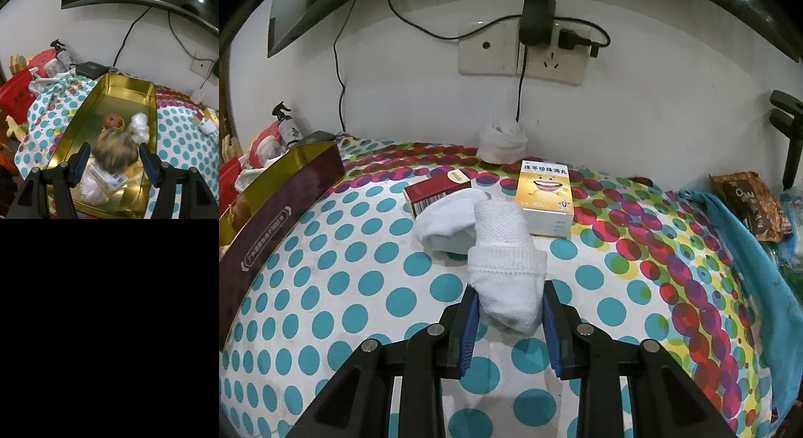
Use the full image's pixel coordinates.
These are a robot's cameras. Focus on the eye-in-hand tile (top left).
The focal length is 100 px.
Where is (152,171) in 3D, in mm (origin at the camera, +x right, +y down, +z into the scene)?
(33, 47, 64)

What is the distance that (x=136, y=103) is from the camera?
29.9 cm

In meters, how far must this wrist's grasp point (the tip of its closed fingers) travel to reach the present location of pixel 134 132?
0.084

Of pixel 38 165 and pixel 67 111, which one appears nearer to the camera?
pixel 38 165

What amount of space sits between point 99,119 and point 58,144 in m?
0.124

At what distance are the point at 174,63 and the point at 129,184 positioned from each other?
41.9cm

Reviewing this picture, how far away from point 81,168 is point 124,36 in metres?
0.420

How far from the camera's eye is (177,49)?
27.3 centimetres

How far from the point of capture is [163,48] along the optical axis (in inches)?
11.63

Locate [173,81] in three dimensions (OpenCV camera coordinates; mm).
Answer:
(268, -122, 364)

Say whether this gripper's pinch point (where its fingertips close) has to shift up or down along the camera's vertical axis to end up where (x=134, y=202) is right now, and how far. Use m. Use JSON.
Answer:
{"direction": "down", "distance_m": 0.119}

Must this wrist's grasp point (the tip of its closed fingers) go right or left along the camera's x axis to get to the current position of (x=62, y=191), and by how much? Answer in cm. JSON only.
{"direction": "left", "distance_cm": 3.5}

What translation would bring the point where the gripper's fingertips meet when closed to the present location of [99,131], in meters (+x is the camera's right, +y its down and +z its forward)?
(-0.029, 0.005, 0.099)

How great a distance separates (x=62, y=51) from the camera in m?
0.386

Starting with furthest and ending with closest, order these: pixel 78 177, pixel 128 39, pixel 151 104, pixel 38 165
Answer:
pixel 128 39 > pixel 151 104 > pixel 38 165 > pixel 78 177

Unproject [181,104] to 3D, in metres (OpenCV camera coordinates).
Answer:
(0.266, -0.025, 0.320)

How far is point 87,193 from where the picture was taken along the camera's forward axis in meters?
0.109

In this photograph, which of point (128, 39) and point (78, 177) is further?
point (128, 39)

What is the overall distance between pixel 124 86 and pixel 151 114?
136 millimetres

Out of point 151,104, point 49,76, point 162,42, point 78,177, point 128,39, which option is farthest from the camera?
point 49,76

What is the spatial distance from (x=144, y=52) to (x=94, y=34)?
21.9 cm

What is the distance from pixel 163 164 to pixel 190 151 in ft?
0.715

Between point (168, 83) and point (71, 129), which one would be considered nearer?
point (71, 129)

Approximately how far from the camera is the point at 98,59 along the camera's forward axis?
0.431 meters

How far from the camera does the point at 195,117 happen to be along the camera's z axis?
0.241 m

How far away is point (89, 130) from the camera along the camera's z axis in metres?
0.225

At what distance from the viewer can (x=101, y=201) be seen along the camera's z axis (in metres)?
0.109
